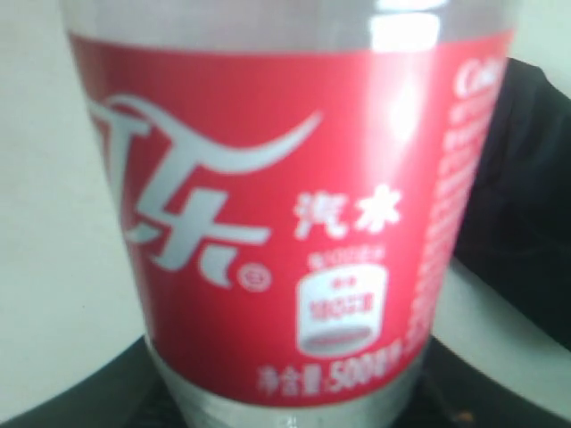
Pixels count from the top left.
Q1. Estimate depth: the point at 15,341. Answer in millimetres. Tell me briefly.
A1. The depth of the point at 15,341 is 275 mm.

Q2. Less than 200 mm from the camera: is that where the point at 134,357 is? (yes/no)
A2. yes

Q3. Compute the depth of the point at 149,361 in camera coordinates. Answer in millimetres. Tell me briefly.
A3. Looking through the camera, the point at 149,361 is about 75 mm away.

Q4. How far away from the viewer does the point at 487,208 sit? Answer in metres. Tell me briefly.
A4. In this image, the depth of the point at 487,208 is roughly 0.255 m.

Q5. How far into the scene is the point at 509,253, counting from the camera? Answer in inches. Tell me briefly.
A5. The point at 509,253 sits 10.4 in from the camera.

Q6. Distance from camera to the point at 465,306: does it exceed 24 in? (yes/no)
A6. no

